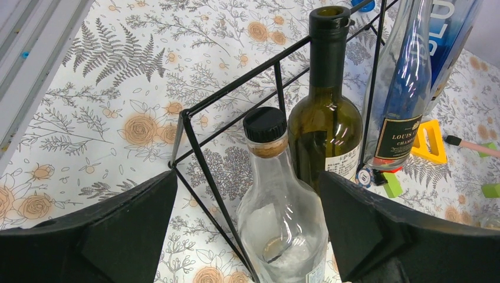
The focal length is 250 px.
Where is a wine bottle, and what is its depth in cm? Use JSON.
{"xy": [401, 91], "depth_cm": 33.0}
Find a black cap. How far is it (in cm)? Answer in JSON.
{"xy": [265, 122], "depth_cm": 16.4}
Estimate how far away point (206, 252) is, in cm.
33.5
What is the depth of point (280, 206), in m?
0.215
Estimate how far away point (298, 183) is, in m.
0.220
